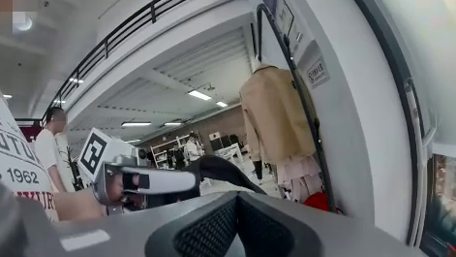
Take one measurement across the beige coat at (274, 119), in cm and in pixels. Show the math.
Real size ≈ 75.1 cm
Edges: (262, 66), (284, 159)
Size in pixels = sqrt((284 - 262)^2 + (159 - 66)^2) = 96 px
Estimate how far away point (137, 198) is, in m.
0.183
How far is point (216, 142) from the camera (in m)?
5.374
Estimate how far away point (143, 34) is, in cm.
173.2
